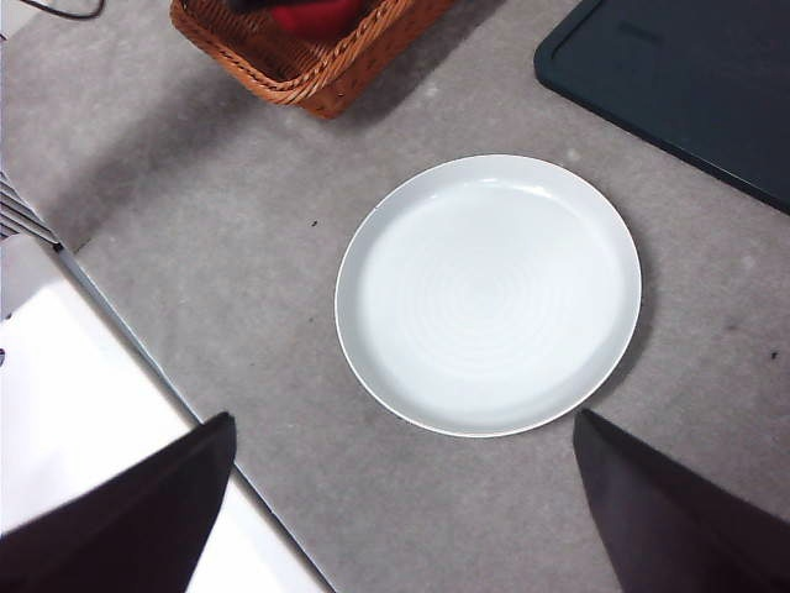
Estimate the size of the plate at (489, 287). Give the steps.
Physical size ≈ 18.4 cm
Edges: (335, 296), (640, 296)
Apparent size = 640 - 335 = 305 px
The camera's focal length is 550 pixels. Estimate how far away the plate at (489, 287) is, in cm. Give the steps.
Depth = focal length · physical size / apparent size = 550 · 18.4 / 305 = 33.2 cm
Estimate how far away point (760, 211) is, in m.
0.327
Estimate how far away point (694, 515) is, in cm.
7.9
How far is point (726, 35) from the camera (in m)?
0.374
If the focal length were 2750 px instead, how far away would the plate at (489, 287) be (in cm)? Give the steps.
Depth = focal length · physical size / apparent size = 2750 · 18.4 / 305 = 165.9 cm
